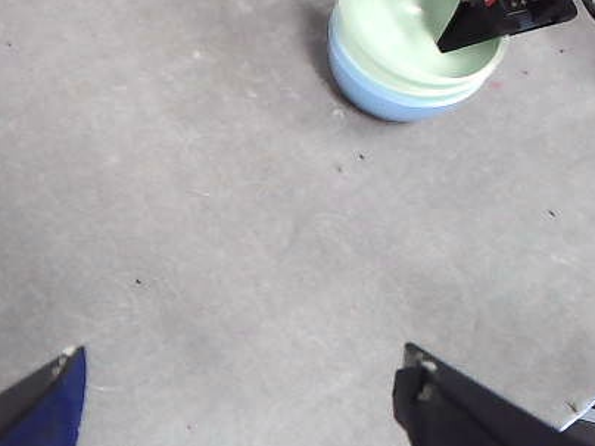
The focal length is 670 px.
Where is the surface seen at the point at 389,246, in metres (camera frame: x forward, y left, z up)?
(0.547, -0.074, -0.019)

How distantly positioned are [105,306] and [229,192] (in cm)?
13.7

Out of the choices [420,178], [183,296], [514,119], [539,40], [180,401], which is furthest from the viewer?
[539,40]

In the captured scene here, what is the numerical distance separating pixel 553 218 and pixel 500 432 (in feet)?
1.752

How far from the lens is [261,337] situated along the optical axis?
0.489m

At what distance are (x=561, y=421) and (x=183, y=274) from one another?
0.982ft

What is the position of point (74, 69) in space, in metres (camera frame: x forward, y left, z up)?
(0.565, 0.192, 0.132)

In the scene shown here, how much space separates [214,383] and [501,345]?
22.4cm

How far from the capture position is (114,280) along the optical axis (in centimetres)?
48.5

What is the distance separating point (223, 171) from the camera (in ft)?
1.796

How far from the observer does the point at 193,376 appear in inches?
18.28

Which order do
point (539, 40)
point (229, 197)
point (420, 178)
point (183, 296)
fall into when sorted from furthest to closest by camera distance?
point (539, 40) > point (420, 178) > point (229, 197) > point (183, 296)

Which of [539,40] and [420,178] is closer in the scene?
[420,178]

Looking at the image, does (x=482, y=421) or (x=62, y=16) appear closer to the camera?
(x=482, y=421)

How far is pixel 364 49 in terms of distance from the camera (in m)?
0.545

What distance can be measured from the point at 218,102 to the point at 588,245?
0.337m

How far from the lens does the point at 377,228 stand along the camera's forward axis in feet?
1.810

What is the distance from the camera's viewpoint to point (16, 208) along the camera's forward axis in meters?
0.496

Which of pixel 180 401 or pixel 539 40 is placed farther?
pixel 539 40

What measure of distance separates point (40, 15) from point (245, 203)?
25.6 centimetres

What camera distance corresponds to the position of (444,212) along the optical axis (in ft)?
1.880

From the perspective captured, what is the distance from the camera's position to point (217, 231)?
0.521m

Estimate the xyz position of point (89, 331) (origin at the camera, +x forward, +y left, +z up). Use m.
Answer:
(0.463, 0.148, -0.077)
